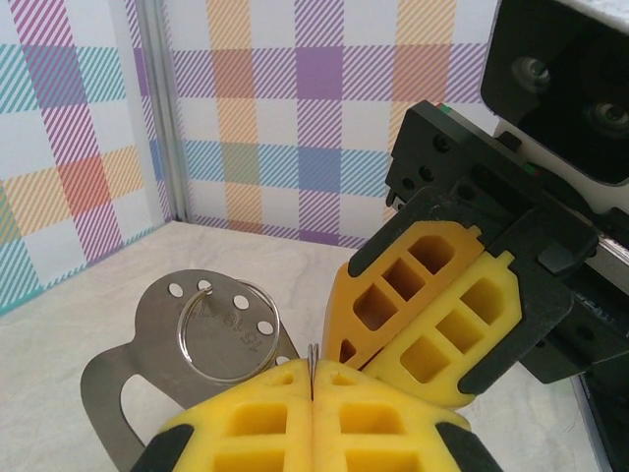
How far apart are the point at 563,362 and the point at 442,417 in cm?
10.0

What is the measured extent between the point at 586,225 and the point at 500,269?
1.20 inches

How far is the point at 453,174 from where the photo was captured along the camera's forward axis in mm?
132

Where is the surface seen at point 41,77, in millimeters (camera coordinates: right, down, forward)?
(-408, -244, 583)

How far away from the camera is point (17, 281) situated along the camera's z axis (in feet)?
1.907

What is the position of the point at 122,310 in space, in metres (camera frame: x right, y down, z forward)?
(-0.262, 0.102, 0.538)

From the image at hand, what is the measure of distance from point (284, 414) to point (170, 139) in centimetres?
84.5

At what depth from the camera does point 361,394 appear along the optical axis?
74mm

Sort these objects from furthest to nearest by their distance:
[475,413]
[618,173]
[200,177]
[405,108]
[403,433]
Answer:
[200,177]
[405,108]
[475,413]
[618,173]
[403,433]

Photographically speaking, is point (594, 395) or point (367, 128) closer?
point (594, 395)

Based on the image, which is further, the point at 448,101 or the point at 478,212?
the point at 448,101

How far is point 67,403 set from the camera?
390mm

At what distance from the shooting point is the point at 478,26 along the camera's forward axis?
1.909ft

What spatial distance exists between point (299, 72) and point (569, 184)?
65.3 cm

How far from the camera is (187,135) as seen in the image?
2.749ft

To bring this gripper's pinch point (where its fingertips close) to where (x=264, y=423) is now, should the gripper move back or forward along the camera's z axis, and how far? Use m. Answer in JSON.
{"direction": "back", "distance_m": 0.020}

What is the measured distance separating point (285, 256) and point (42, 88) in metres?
0.461

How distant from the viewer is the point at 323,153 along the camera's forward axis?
749 millimetres

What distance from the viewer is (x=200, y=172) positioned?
86.4 centimetres

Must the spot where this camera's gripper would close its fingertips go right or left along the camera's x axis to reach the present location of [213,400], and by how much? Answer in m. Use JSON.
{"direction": "left", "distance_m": 0.019}

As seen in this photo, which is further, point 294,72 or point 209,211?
point 209,211

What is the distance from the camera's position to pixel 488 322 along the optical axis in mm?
107

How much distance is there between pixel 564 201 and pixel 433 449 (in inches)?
3.97

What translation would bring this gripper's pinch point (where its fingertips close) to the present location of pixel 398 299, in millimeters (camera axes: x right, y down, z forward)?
(25, -17, 18)

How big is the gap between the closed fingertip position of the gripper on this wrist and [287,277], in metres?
0.527

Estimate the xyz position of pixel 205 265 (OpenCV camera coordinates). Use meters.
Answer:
(-0.176, 0.047, 0.659)

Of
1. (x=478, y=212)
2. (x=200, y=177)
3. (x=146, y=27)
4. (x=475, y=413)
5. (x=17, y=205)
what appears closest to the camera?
(x=478, y=212)
